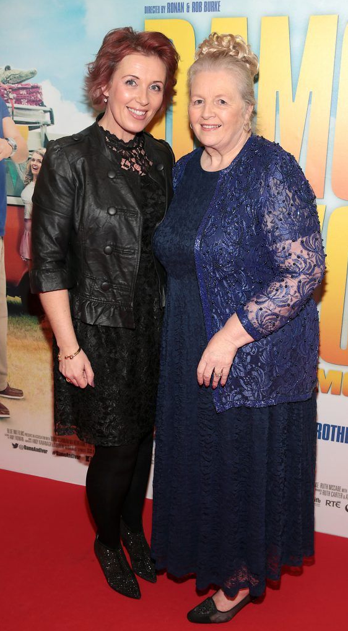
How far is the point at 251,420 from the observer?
2031 mm

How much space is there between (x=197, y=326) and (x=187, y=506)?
693mm

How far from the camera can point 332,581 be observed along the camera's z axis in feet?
8.26

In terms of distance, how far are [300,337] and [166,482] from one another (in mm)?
781

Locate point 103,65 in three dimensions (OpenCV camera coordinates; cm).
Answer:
(-24, -84, 202)

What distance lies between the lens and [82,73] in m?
2.74

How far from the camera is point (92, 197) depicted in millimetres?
1999

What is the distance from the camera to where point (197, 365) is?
2.09 meters

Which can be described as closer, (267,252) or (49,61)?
(267,252)

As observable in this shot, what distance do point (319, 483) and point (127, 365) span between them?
1243mm

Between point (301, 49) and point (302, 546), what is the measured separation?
1.95m

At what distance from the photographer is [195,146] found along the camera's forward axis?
2668 millimetres

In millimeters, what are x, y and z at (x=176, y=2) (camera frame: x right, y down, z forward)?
(9, -1308, 2513)

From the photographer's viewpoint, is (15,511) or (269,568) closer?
(269,568)

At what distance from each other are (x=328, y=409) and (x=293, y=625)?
2.99ft

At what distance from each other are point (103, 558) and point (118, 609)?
7.6 inches

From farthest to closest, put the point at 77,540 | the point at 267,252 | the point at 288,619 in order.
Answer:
the point at 77,540
the point at 288,619
the point at 267,252

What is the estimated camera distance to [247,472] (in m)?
2.09

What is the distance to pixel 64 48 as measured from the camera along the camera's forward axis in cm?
275

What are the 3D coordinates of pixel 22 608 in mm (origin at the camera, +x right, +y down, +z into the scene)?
(-580, 1121, 2302)

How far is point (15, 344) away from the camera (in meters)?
3.15

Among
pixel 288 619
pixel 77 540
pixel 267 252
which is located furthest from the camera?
pixel 77 540

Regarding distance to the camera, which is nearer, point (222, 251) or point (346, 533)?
point (222, 251)
